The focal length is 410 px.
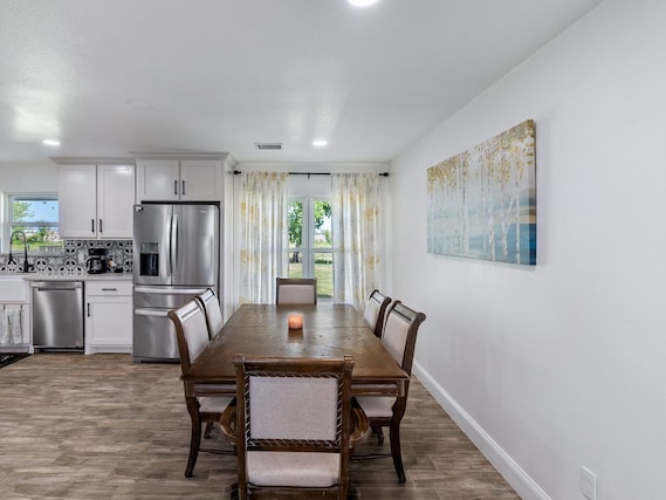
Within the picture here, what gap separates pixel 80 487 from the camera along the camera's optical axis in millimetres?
2230

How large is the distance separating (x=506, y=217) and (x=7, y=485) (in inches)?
127

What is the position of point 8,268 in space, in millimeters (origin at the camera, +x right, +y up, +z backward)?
(-4233, -244, -5139)

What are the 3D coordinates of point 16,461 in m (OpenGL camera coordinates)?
(-1.98, -1.32, -2.47)

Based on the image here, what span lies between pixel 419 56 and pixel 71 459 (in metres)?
3.18

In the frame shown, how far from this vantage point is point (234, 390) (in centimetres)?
192

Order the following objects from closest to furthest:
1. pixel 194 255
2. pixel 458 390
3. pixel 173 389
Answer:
pixel 458 390 < pixel 173 389 < pixel 194 255

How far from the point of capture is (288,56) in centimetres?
216

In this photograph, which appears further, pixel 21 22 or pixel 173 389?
pixel 173 389

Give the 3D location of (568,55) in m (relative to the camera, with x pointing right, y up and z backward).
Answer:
(1.09, 0.90, -1.93)

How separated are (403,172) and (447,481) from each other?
125 inches

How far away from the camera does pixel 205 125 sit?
3442mm

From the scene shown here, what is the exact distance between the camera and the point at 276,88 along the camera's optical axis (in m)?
2.60

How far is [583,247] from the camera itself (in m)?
1.82

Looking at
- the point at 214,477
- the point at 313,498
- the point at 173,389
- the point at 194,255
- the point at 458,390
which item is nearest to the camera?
the point at 313,498

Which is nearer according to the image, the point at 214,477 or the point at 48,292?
the point at 214,477

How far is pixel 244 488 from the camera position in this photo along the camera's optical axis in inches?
63.6

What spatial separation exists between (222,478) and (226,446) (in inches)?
14.4

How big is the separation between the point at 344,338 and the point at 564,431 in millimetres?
1203

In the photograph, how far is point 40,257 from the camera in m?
5.22

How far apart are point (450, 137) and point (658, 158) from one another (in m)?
1.94

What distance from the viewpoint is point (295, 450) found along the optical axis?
158 centimetres

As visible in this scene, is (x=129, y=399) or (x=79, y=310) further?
(x=79, y=310)
